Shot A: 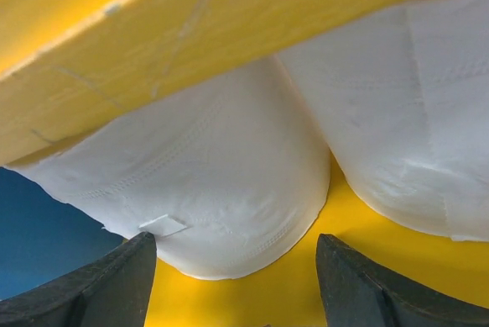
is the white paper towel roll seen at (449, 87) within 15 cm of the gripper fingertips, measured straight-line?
yes
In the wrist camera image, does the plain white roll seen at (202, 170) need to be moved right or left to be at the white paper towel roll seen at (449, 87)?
right
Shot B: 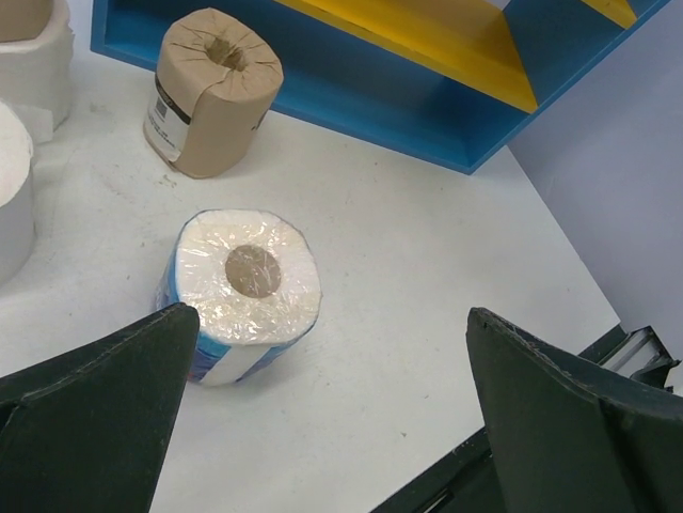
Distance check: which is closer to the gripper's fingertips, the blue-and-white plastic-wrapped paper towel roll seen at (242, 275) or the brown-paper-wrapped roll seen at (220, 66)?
the blue-and-white plastic-wrapped paper towel roll
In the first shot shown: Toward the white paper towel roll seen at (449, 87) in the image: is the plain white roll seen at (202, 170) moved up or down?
up
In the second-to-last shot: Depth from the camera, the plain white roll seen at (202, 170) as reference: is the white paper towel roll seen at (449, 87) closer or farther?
closer
